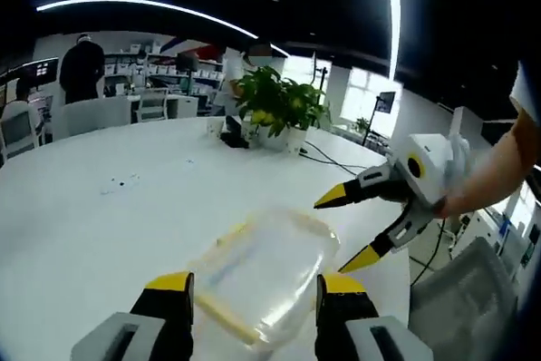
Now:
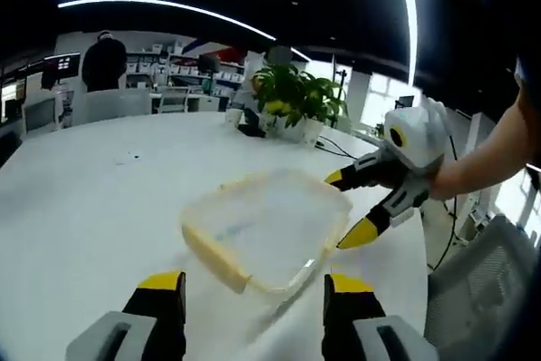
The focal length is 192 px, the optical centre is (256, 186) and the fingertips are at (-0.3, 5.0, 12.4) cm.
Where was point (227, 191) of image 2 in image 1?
[223, 244]
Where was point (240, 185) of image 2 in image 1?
[233, 234]
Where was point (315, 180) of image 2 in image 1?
[304, 217]
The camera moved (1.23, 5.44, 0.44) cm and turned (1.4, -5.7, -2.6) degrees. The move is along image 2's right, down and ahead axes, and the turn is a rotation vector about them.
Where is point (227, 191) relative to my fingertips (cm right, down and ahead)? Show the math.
In image 1: (223, 244)
Lens distortion: small
Corrected for the turn = (223, 244) rotated by (-1.4, 5.7, 2.6) degrees = (240, 247)
Parallax in y = 247 − 191 = 56 px
Pixels from centre = 247 − 186 = 61 px
Depth = (focal length × move down − pixels from centre × move ahead) / parallax = (192 × 5.44 − 61 × 0.44) / 56 = (1044.48 − 26.84) / 56 = 1017.64 / 56 = 18.2 cm
Right of the camera = (x − centre x) × depth / focal length = (227 − 256) × 18.2 / 192 = -2.7 cm
Down from the camera = (y − centre y) × depth / focal length = (191 − 186) × 18.2 / 192 = 0.5 cm
Offset = (right, down, depth) − fingertips = (-2.7, 0.5, 18.2) − (-0.3, 5.0, 12.4) = (-2.4, -4.5, 5.8) cm
Between the fingers? no
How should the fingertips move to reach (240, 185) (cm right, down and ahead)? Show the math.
In image 1: (233, 234)
Lens distortion: small
Corrected for the turn = (233, 234) rotated by (-1.4, 5.7, 2.6) degrees = (250, 238)
Parallax in y = 238 − 185 = 53 px
Pixels from centre = 238 − 186 = 52 px
Depth = (focal length × move down − pixels from centre × move ahead) / parallax = (192 × 5.44 − 52 × 0.44) / 53 = (1044.48 − 22.88) / 53 = 1021.6 / 53 = 19.3 cm
Right of the camera = (x − centre x) × depth / focal length = (240 − 256) × 19.3 / 192 = -1.6 cm
Down from the camera = (y − centre y) × depth / focal length = (185 − 186) × 19.3 / 192 = -0.1 cm
Offset = (right, down, depth) − fingertips = (-1.6, -0.1, 19.3) − (-0.3, 5.0, 12.4) = (-1.3, -5.1, 6.9) cm
Between the fingers? no
